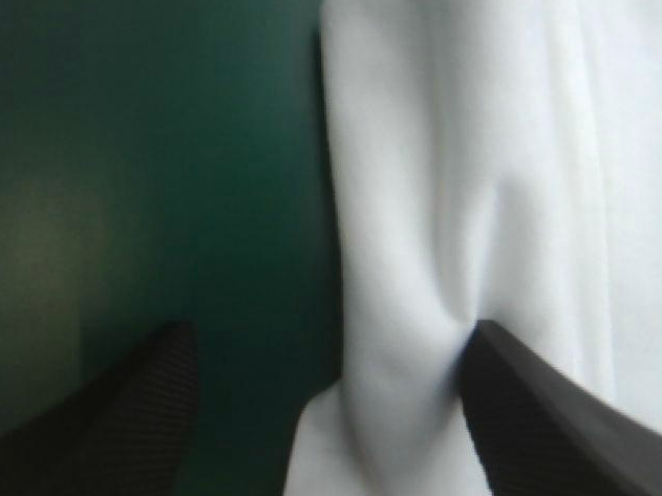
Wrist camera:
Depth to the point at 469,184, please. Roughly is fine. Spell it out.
five inches

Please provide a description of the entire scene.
A folded or rumpled piece of white fabric occupies the right side of the view, while a dark green surface with faint reflections fills the left. Two dark, blurred gripper fingers extend in from the lower corners, and the right one meets the fabric. The whole image is somewhat out of focus.

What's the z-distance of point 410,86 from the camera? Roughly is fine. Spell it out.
five inches

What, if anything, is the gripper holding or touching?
White fabric

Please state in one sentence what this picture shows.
The picture shows a blurry close-up of white fabric lying against a dark green surface, with dark gripper fingers visible at the bottom.

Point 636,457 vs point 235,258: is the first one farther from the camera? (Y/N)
N

